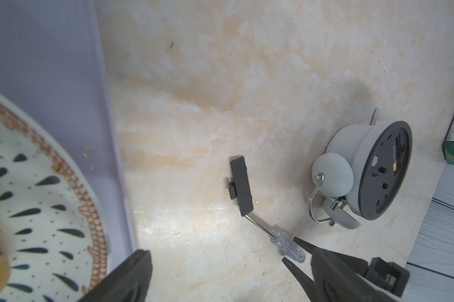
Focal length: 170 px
Which way is the plate at (30, 182) from the gripper, left or right?
A: right B: left

B: left

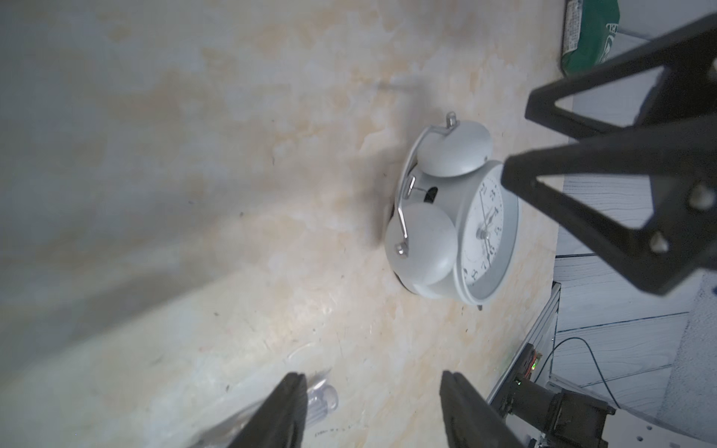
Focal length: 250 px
Which way is the alarm at (452, 229) from the gripper, left or right?
A: right B: left

A: right

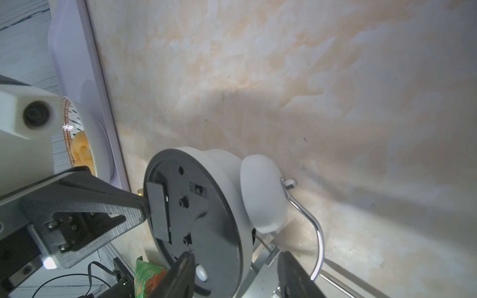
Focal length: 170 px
Which way is the thin metal rod at (318, 233) from the gripper, left or right?
A: right B: left

A: right

